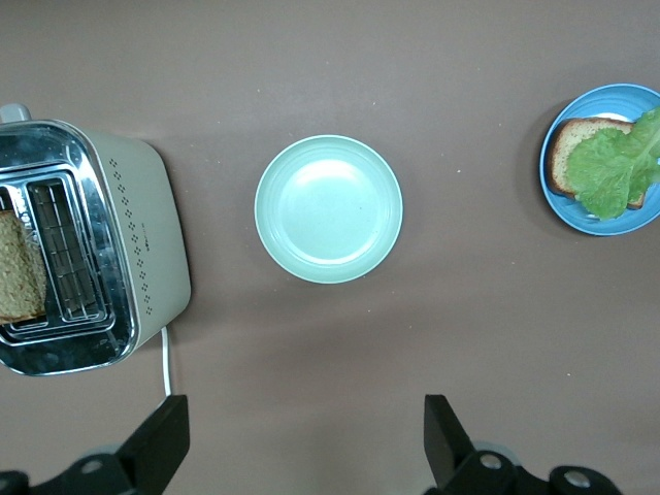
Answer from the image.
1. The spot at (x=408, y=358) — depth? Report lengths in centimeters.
60cm.
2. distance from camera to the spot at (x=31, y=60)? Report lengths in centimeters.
53cm.
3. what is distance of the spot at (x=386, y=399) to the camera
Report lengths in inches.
24in.
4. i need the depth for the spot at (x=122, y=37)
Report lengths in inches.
21in.
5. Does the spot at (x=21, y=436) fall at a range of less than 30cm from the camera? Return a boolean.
False
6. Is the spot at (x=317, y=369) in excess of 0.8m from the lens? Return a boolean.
False
